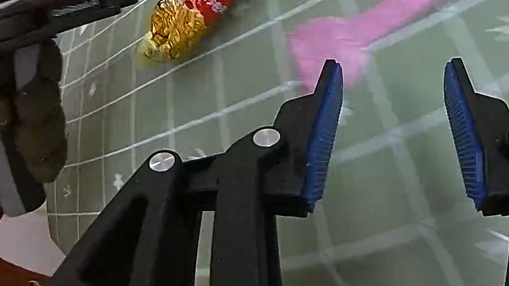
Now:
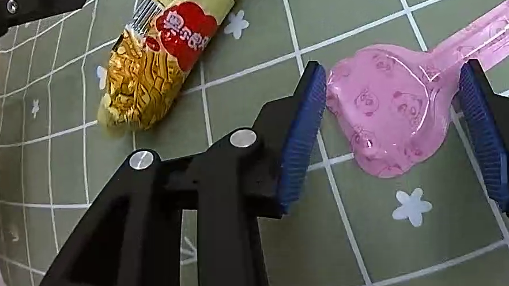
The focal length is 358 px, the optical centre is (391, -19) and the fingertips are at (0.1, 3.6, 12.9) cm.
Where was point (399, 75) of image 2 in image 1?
[334, 36]
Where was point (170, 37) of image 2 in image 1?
[201, 2]
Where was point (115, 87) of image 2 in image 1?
[155, 29]
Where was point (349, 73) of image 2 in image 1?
[303, 37]
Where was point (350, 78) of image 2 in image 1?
[303, 38]
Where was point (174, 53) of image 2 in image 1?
[202, 12]
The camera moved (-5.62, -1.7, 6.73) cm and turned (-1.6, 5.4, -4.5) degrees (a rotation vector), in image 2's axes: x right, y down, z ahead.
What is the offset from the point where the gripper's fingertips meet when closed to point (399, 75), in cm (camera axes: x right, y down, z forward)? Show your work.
Same point in image 1: (334, 36)
Lens distortion: small
With the camera's turn undone = (334, 36) rotated by (1.6, -5.4, 4.5) degrees = (295, 21)
Parallax in x = 295 - 399 = -104 px
Pixels from centre = 295 - 391 = -96 px
Depth = (focal length × move right - pixels from centre × move ahead) / parallax = (358 × (-5.62) - (-96) × 6.73) / (-104) = (-2011.96 - (-646.08)) / (-104) = -1365.88 / (-104) = 13.1 cm
Right of the camera = (x - centre x) × depth / focal length = (399 - 391) × 13.1 / 358 = 0.3 cm
Down from the camera = (y - centre y) × depth / focal length = (75 - (-19)) × 13.1 / 358 = 3.4 cm
Offset = (right, down, depth) - fingertips = (0.3, 3.4, 13.1) - (0.1, 3.6, 12.9) = (0.2, -0.2, 0.2) cm
Between the fingers? yes
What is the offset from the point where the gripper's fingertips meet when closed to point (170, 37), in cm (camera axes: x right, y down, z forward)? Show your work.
Same point in image 1: (201, 2)
Lens distortion: too large to triangulate
Estimated depth ≈ 13.0 cm
Right of the camera ≈ -9.4 cm
Down from the camera ≈ 2.4 cm
Offset = (right, down, depth) - fingertips = (-9.4, 2.4, 13.0) - (0.1, 3.6, 12.9) = (-9.5, -1.2, 0.1) cm
Between the fingers? no
